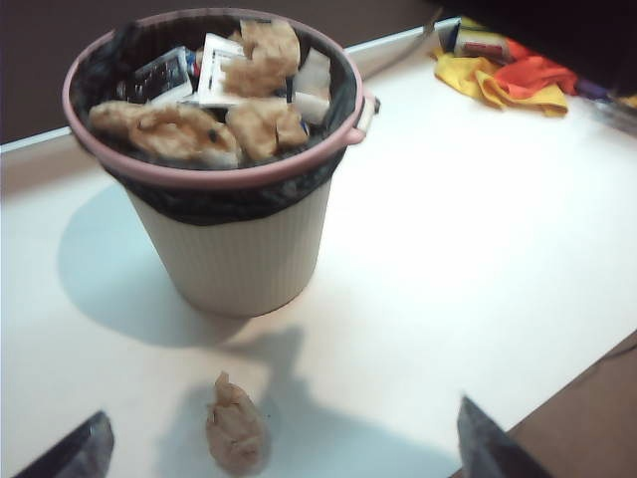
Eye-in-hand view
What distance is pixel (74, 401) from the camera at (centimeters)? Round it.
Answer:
~47 cm.
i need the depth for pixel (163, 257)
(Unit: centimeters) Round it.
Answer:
~49 cm.
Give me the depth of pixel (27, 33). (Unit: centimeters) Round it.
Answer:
~58 cm.
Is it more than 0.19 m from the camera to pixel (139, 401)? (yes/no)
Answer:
Yes.
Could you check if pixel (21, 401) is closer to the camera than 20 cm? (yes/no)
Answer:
No.
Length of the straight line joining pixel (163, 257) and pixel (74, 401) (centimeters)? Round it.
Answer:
~17 cm.
